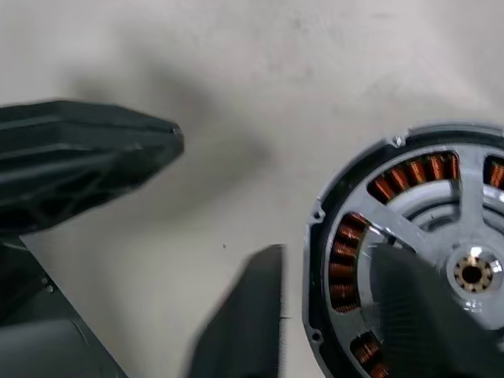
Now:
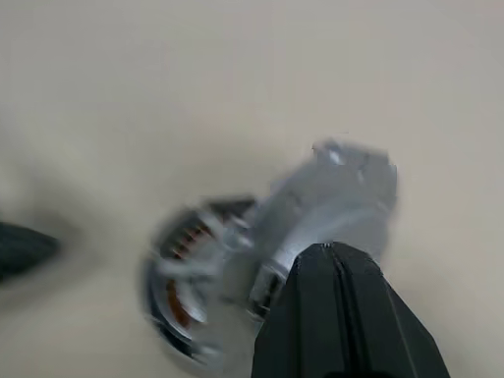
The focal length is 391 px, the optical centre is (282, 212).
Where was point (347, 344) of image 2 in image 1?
on the gripper
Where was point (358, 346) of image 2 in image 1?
on the gripper
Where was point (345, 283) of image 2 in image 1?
on the gripper
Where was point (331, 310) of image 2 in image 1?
on the gripper
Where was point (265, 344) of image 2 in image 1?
on the gripper
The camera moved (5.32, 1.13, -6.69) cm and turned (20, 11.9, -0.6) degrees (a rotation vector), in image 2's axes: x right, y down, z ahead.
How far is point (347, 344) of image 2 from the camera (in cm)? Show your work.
Match in image 1: it moves with the camera, so can't triangulate
Estimated depth ≈ 6.3 cm
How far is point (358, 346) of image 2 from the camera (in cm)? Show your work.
Match in image 1: it moves with the camera, so can't triangulate
Estimated depth ≈ 6.2 cm
